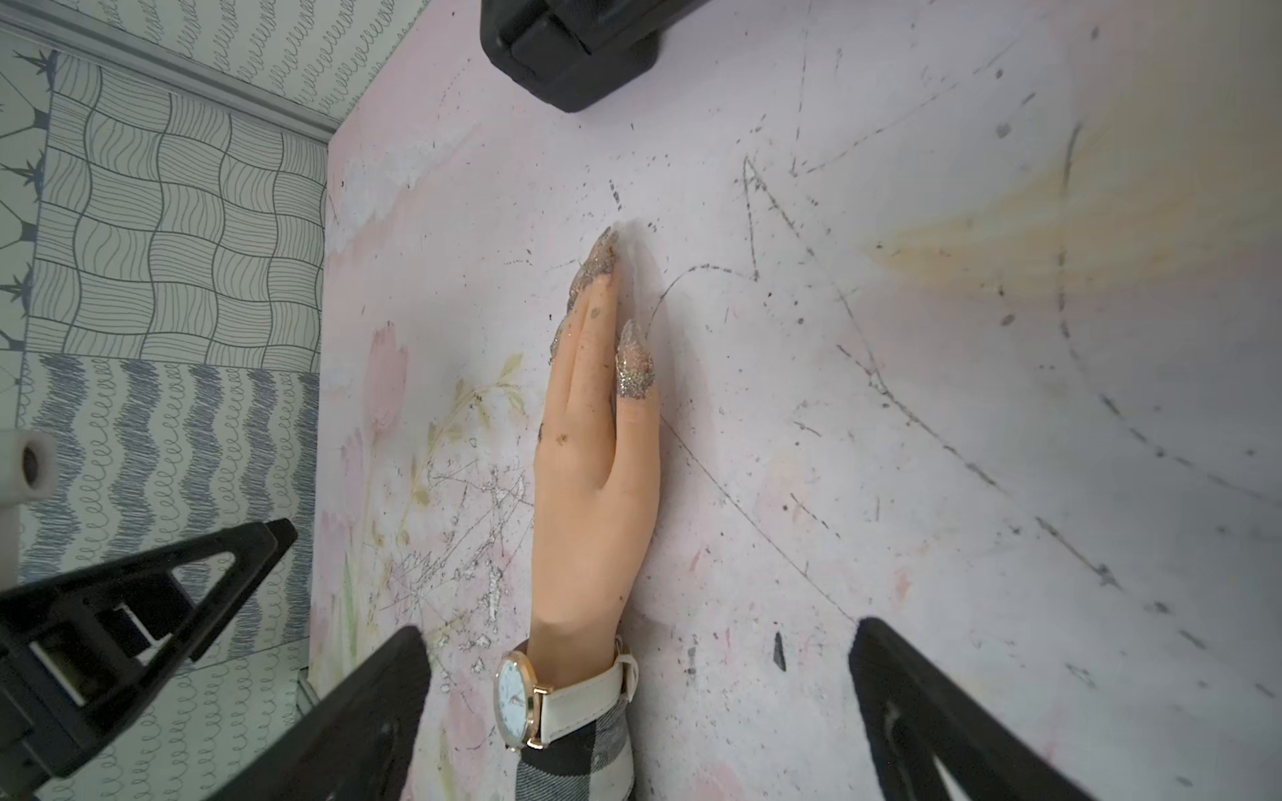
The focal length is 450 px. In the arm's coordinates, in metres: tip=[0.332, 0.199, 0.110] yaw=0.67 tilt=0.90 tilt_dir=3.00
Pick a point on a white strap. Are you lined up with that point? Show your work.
White strap: at (581, 702)
Spot straight below the gripper: (806, 571)
Gap right in the picture ~ -0.078 m
Gap up in the picture ~ -0.053 m
Picture right, in the arm's axes = (cos(yaw), sin(yaw)) = (cos(0.67), sin(0.67)) = (0.784, 0.621)
Picture up, in the arm's axes = (-sin(yaw), cos(yaw)) = (-0.621, 0.784)
Move = gap right * picture right + gap up * picture up = -0.078 * (0.784, 0.621) + (-0.053) * (-0.621, 0.784) = (-0.028, -0.090) m
Goal = tip + move = (0.332, 0.199) + (-0.028, -0.090) = (0.304, 0.109) m
Distance to move = sqrt((-0.028)**2 + (-0.090)**2) = 0.094 m
Lined up (within 0.02 m)? 0.094 >= 0.02, so no
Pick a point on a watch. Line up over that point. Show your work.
Watch: at (541, 713)
Spot straight below the gripper: (806, 571)
Gap right in the picture ~ -0.084 m
Gap up in the picture ~ -0.053 m
Picture right, in the arm's axes = (cos(yaw), sin(yaw)) = (cos(0.67), sin(0.67)) = (0.784, 0.621)
Picture up, in the arm's axes = (-sin(yaw), cos(yaw)) = (-0.621, 0.784)
Move = gap right * picture right + gap up * picture up = -0.084 * (0.784, 0.621) + (-0.053) * (-0.621, 0.784) = (-0.033, -0.094) m
Goal = tip + move = (0.332, 0.199) + (-0.033, -0.094) = (0.299, 0.105) m
Distance to move = sqrt((-0.033)**2 + (-0.094)**2) = 0.100 m
Lined up before the move (within 0.02 m)? 0.100 >= 0.02, so no
